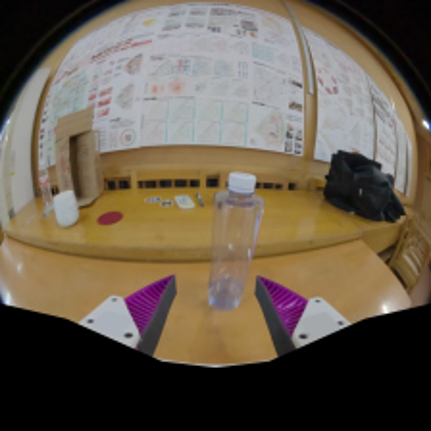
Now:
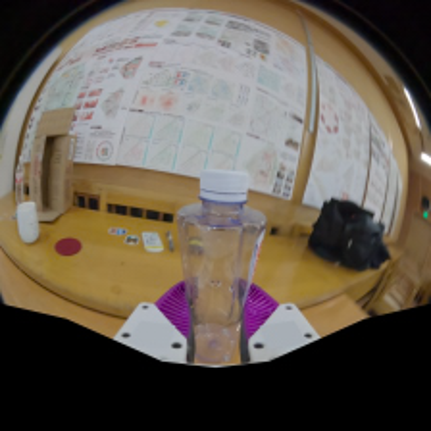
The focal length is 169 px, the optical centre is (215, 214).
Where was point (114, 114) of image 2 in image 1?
[130, 105]
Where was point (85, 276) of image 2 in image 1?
[132, 233]
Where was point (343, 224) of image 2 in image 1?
[351, 173]
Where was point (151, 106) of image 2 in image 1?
[162, 93]
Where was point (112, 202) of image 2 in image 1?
[142, 179]
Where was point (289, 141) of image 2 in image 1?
[292, 104]
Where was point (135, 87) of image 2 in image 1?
[144, 80]
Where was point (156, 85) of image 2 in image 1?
[163, 75]
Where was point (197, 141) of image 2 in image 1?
[210, 115]
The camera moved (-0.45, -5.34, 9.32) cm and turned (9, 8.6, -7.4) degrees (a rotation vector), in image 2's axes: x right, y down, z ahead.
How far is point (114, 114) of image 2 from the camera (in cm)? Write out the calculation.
Match in image 1: (130, 105)
Lens distortion: too large to triangulate
Depth by eye: about 50.1 cm
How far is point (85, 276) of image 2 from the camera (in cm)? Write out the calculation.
Match in image 1: (132, 233)
Lens distortion: too large to triangulate
Depth by eye: about 25.1 cm
